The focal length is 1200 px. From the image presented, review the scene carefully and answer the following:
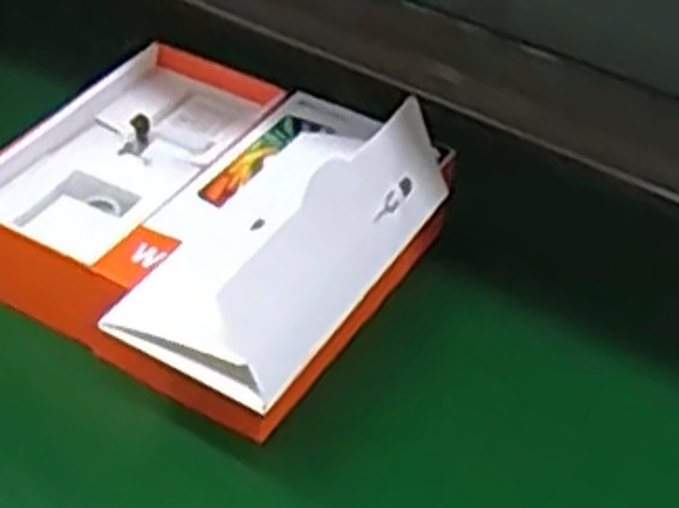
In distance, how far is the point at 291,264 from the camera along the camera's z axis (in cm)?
49.0

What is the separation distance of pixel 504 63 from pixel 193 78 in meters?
0.216

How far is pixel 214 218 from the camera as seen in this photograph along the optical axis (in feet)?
1.869

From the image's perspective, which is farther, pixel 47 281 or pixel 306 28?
pixel 306 28

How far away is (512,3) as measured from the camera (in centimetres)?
144.6

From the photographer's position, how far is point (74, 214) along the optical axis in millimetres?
618

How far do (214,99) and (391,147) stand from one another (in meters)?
0.175

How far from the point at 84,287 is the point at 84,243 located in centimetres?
5.8

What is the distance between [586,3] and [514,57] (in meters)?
0.704

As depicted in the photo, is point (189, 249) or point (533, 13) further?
point (533, 13)

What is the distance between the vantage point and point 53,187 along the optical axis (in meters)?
0.617

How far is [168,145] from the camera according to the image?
673 mm

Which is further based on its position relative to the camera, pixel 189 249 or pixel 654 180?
pixel 654 180

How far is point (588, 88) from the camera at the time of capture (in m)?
0.777

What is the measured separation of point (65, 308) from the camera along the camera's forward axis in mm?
564

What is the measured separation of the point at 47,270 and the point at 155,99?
0.490 feet

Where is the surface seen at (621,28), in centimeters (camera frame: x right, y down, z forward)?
(33.5, -27.0, 146.8)

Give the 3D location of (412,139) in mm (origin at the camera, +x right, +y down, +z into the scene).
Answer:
(34, -54, 571)

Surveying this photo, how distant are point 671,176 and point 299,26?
10.27 inches

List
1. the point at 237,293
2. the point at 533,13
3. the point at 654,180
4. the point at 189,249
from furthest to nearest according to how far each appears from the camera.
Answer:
the point at 533,13, the point at 654,180, the point at 189,249, the point at 237,293

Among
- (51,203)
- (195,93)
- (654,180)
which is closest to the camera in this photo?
(51,203)

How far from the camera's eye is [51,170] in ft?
2.031

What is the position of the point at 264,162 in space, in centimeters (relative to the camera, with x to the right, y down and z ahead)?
(-3.8, -4.7, 60.6)
